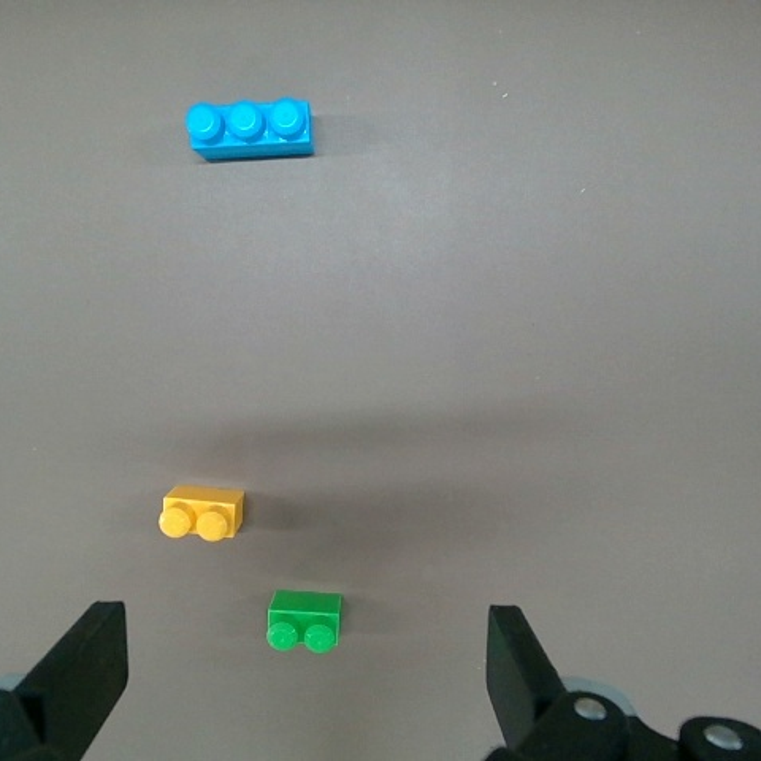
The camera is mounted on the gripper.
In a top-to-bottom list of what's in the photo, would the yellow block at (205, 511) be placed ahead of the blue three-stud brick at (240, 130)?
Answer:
no
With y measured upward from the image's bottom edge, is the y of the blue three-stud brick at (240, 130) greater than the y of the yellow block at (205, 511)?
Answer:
yes
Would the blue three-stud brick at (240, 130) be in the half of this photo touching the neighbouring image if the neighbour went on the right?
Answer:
no
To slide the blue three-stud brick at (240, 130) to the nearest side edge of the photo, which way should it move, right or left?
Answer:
left
